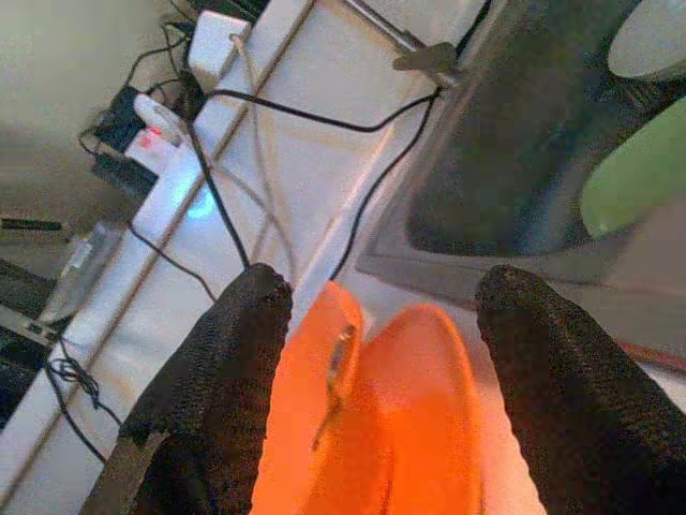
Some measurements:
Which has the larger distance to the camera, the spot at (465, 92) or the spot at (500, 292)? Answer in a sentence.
The spot at (465, 92) lies farther out.

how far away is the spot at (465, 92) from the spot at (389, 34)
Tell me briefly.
Looks like 4.7 inches.

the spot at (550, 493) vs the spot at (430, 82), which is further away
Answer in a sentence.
The spot at (430, 82) sits farther back.

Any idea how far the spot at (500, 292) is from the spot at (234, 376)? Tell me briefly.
Around 2.2 inches, point to point.

